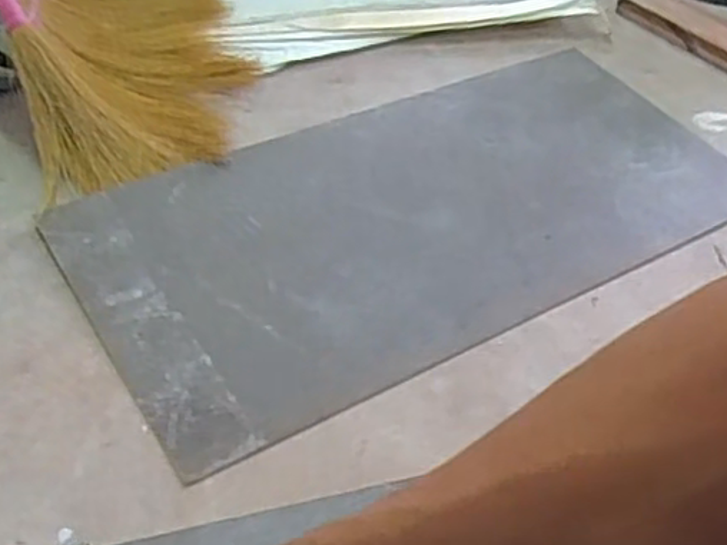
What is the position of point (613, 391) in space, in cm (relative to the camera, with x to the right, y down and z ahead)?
(8.8, 4.2, 31.0)

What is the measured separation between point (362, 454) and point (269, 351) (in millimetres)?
98

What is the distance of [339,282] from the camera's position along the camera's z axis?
63.3cm

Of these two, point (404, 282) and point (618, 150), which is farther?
point (618, 150)

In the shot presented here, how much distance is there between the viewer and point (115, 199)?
2.164 feet

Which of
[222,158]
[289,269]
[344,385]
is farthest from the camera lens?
[222,158]

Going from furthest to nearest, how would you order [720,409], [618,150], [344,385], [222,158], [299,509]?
1. [618,150]
2. [222,158]
3. [344,385]
4. [299,509]
5. [720,409]

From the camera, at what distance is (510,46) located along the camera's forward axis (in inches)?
34.31

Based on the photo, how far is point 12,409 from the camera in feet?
1.741

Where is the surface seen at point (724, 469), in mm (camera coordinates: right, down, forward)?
(121, 66, 295)

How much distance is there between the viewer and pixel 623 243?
692mm

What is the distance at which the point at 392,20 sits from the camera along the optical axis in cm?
86.0

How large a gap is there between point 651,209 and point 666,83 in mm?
197

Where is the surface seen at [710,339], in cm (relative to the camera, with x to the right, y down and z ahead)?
(11.9, 2.3, 30.1)

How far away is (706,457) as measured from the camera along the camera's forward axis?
29.5 centimetres

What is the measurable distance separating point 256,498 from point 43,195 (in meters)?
0.301

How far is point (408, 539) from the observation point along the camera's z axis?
320 millimetres

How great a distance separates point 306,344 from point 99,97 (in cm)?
27.1

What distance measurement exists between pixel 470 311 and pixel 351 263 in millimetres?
94

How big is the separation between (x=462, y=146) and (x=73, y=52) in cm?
33.6

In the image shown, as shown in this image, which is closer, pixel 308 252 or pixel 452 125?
pixel 308 252

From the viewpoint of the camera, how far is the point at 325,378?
1.870 ft

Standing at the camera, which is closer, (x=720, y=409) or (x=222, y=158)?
(x=720, y=409)
